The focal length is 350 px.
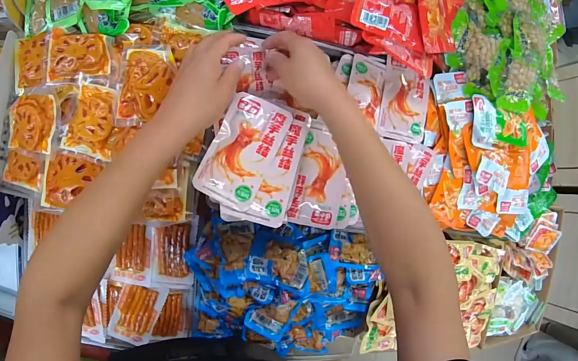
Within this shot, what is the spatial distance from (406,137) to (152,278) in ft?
1.442

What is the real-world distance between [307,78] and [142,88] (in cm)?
19.2

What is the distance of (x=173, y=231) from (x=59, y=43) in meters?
0.316

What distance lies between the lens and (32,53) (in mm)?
332

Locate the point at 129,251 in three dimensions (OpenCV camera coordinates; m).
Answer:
(-0.244, 0.112, 0.484)

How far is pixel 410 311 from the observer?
0.309 meters

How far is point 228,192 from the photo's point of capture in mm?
392

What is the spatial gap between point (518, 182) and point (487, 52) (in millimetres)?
225

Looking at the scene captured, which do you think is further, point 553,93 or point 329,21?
point 553,93

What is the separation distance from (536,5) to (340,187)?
0.494 meters

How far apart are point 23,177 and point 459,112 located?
62.8cm

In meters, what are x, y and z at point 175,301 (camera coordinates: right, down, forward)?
(-0.185, 0.199, 0.520)

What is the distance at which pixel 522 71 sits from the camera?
426 mm

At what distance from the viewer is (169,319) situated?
20.44 inches

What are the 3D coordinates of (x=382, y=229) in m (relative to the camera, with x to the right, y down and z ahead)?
(0.094, 0.049, 0.338)

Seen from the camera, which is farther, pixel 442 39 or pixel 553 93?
pixel 553 93

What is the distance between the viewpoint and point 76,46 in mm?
336

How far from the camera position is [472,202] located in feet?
1.624

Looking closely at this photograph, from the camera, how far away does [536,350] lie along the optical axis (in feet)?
6.018

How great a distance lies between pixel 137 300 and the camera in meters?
0.484
